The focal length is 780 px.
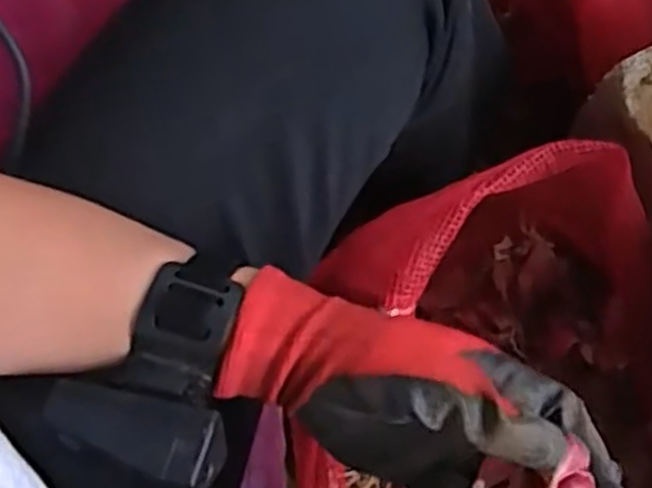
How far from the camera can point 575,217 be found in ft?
1.804

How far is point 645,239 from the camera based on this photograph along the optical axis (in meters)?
0.450

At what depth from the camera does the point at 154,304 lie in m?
0.343

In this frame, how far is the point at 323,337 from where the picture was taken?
33.9 centimetres

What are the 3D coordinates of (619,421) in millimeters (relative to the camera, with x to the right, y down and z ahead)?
(190, 115, 486)

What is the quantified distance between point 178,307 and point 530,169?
0.220m

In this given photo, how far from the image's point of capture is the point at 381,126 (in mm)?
405

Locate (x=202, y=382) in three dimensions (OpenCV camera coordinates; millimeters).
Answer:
(-49, 58, 351)

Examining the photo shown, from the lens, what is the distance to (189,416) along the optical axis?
337 millimetres

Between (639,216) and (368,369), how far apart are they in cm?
22.2

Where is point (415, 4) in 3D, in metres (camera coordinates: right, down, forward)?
(0.044, -0.115, 0.366)

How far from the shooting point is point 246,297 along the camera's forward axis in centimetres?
34.5

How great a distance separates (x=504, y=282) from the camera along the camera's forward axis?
54.4 cm

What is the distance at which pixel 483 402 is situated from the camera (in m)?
0.318
